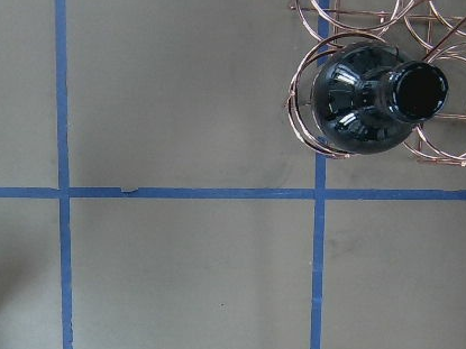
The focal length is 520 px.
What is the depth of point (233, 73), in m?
0.48
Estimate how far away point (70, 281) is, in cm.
50.3
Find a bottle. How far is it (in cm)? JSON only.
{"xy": [372, 93], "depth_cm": 29.1}
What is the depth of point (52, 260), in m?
0.50
